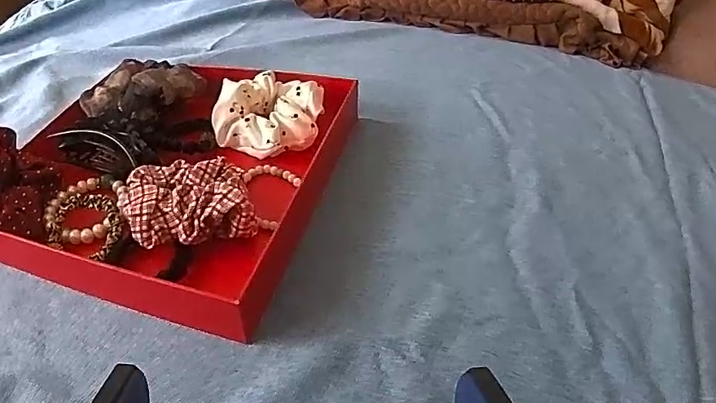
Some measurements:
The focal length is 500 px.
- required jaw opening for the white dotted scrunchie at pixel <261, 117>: 7.7 cm
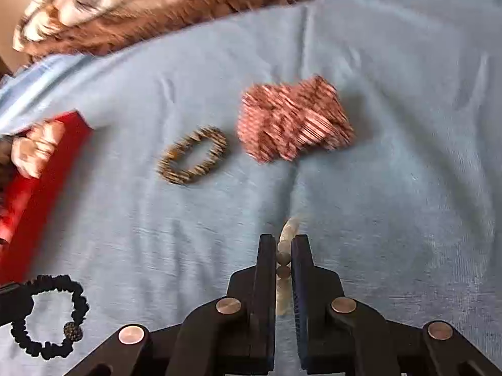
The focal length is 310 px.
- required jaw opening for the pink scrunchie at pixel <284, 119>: 8.4 cm
